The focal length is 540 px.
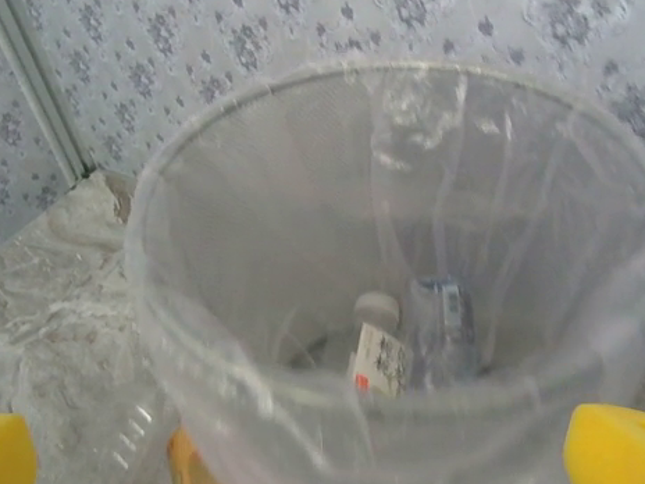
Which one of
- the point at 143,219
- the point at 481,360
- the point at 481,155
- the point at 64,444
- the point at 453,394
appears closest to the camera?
the point at 453,394

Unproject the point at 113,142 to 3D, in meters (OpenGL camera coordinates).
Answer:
(-0.305, 0.145, -0.771)

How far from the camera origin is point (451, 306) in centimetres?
44.3

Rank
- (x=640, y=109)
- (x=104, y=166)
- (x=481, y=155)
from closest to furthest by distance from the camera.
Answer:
(x=481, y=155) → (x=640, y=109) → (x=104, y=166)

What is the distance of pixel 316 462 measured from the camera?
0.605 feet

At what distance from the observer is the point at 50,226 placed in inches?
28.29

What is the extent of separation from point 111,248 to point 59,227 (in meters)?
0.102

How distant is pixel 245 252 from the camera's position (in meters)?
0.374

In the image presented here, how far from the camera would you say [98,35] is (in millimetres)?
635

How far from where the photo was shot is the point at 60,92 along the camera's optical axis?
0.751 metres

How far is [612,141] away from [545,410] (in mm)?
164

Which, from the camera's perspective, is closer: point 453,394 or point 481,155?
point 453,394

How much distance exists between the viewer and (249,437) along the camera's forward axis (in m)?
0.189

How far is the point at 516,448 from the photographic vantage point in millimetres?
193

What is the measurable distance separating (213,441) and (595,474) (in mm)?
144

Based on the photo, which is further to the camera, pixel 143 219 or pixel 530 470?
pixel 143 219

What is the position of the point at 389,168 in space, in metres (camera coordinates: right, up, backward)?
(0.049, 0.054, -0.401)

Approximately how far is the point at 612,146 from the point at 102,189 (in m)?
0.676

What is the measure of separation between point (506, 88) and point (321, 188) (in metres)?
0.142

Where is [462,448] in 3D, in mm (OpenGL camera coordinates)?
(46, -69, -185)

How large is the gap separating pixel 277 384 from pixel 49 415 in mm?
423

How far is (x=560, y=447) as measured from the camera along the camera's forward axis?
197mm
